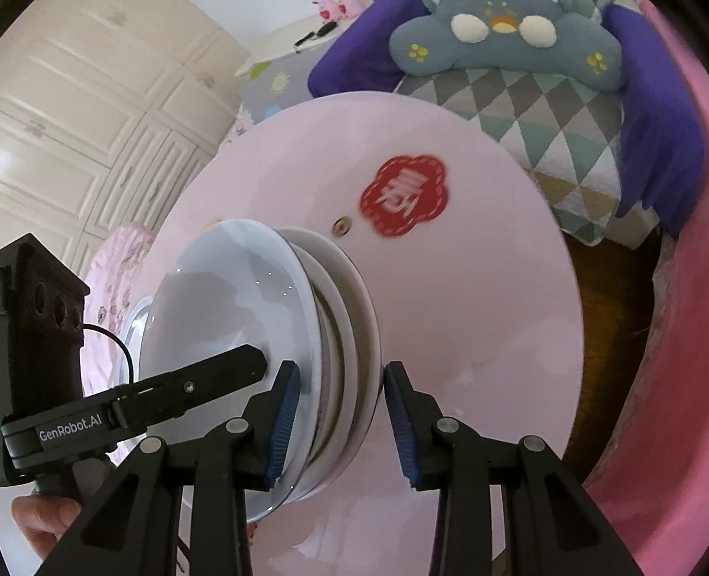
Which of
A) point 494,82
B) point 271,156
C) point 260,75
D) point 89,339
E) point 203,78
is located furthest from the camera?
point 203,78

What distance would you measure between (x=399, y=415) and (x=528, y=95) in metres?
0.742

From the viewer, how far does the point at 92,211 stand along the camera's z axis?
3.708 feet

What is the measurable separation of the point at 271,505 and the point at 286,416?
0.121ft

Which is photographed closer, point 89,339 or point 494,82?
point 494,82

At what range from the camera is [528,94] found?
0.488 metres

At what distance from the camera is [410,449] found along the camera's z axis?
7.1cm

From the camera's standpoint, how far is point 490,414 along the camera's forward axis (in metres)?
0.139

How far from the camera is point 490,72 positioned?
0.556 m

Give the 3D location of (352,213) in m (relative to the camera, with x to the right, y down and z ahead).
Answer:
(-0.001, -0.058, 0.226)

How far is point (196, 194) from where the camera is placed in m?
0.383

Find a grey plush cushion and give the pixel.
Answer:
(503,30)

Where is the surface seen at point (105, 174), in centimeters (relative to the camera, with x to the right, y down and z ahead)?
(-138.3, -65.5, 112.1)

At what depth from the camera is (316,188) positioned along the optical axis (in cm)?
25.5

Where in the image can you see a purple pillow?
(656, 136)

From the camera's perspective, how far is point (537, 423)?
0.124m

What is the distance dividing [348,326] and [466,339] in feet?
0.267

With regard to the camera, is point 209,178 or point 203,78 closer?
point 209,178

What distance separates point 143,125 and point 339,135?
1702 millimetres
